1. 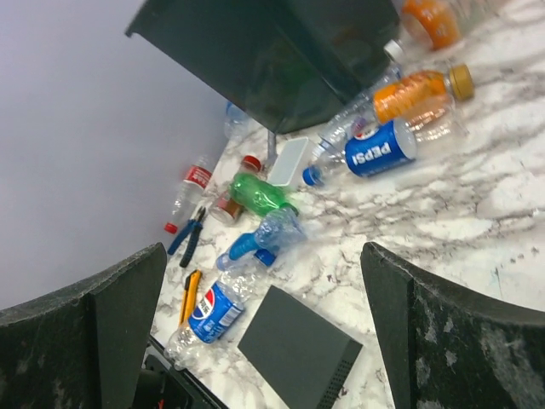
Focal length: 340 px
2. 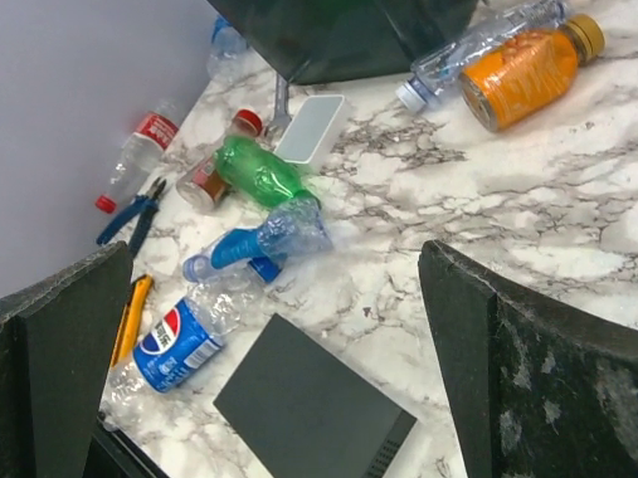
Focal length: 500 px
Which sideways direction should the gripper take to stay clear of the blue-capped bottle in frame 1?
Left.
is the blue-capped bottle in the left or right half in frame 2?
Left.
